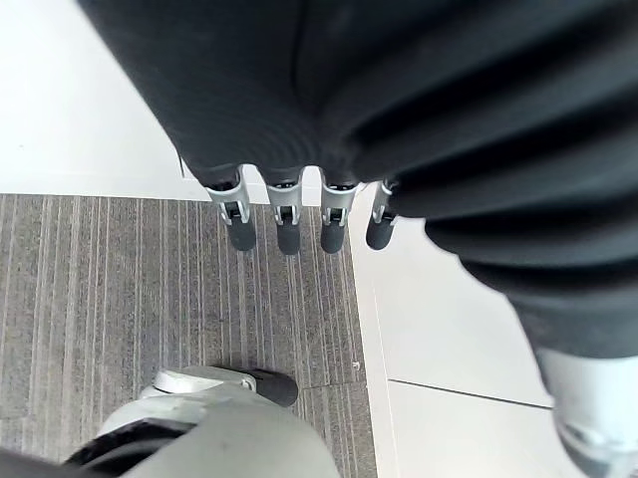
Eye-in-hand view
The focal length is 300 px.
Prompt: Range to the point at <314, 280>?
Options: 38.2cm | 69.2cm
Response: 69.2cm

Prompt: the point at <114, 279> further than 40cm from cam
Options: No | Yes
Response: Yes

Prompt: From the point at <511, 138>, how far is the point at <605, 359>?
Options: 3.6cm | 7.2cm | 1.8cm | 0.9cm
Response: 7.2cm

Prompt: How far back from the lens is the point at <605, 359>?
Options: 4.4cm | 8.4cm
Response: 8.4cm

Prompt: What's the distance to the point at <511, 138> from the camera position?
Options: 10.5cm | 3.1cm | 1.7cm | 5.7cm
Response: 5.7cm

